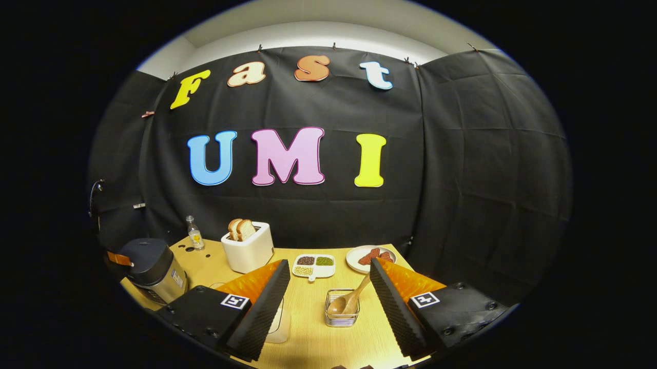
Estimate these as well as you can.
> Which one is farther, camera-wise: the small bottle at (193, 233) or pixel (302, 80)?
pixel (302, 80)
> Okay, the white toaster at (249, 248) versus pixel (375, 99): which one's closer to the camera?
the white toaster at (249, 248)
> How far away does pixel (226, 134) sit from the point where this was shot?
around 0.685 m
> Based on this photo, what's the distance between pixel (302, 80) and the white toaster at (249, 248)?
around 0.952 m
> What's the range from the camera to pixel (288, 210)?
around 0.779 m
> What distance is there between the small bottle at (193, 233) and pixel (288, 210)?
around 0.515 m
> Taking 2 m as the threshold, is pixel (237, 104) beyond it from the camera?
no
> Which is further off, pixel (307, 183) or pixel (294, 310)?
pixel (307, 183)
